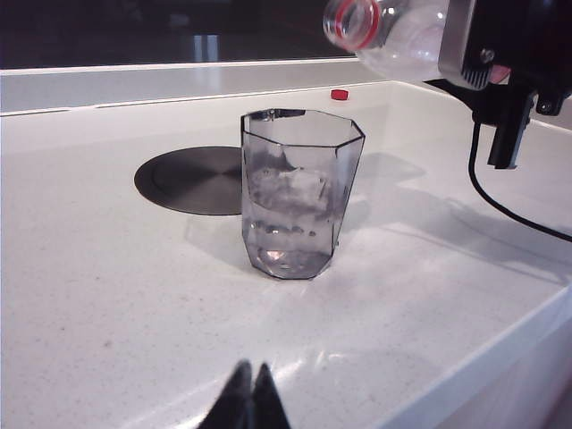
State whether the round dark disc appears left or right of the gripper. left
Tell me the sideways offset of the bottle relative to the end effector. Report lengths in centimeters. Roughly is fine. 7 to the right
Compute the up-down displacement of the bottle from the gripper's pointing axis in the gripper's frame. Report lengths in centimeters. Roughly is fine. 5 up
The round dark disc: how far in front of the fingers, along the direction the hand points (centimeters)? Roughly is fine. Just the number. 31
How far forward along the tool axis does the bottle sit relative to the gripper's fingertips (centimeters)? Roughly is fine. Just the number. 21
